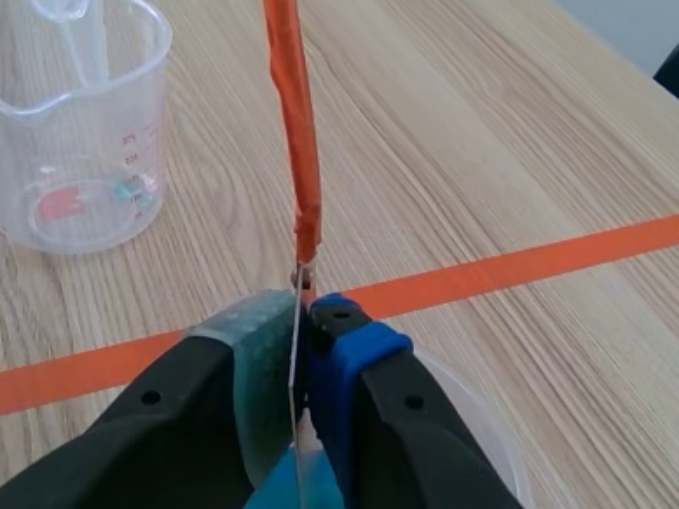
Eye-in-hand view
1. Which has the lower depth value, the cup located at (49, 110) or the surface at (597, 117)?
the cup located at (49, 110)
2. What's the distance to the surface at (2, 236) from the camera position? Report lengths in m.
0.310 m
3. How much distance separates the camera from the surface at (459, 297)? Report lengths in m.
0.306 m
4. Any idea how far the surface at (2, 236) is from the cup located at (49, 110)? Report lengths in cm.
9.9 cm
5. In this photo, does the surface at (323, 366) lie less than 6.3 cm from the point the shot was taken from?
no
